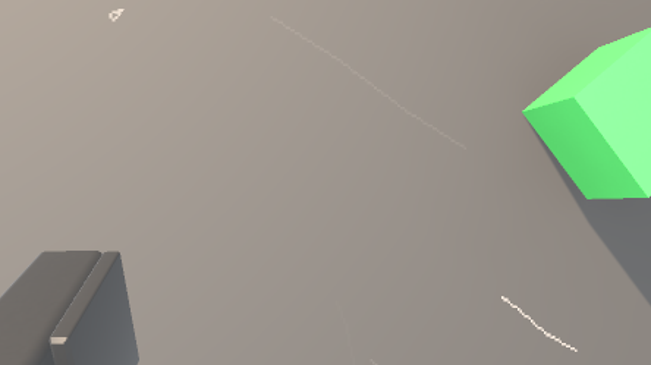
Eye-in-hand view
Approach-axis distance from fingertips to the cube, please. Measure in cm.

6.2cm

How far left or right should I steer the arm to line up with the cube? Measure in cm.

right by 3.8cm

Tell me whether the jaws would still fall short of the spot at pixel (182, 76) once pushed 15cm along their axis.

no

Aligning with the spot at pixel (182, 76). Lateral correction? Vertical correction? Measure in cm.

left by 5.7cm, up by 0.9cm

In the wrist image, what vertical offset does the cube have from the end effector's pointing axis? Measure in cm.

up by 0.2cm

